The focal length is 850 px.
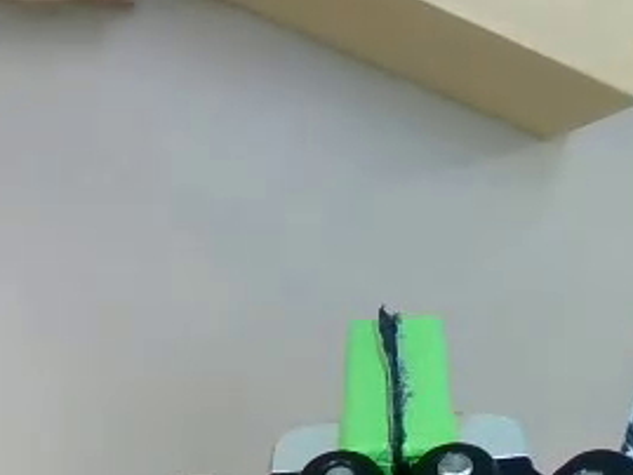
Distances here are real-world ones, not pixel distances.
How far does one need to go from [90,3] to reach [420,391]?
349mm

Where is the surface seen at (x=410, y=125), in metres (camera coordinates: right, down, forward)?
(0.049, -0.058, 0.443)

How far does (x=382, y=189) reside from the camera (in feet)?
1.441

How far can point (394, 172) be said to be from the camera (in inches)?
17.34

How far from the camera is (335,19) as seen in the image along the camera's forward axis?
15.56 inches

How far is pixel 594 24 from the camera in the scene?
0.353 metres

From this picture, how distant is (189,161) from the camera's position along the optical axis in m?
0.424

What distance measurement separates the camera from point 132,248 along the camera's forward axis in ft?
1.370

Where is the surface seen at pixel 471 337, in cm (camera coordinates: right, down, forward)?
(8.1, 5.4, 44.3)

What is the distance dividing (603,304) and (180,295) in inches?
9.03

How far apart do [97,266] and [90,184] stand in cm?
4.1

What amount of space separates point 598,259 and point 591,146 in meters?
0.063

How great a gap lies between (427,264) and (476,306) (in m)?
0.035

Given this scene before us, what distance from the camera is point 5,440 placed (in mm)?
403

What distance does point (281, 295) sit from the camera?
16.87 inches

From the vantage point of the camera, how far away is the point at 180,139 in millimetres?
424

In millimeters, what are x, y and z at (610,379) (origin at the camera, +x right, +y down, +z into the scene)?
(163, 83, 455)

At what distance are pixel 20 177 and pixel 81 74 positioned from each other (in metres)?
0.061
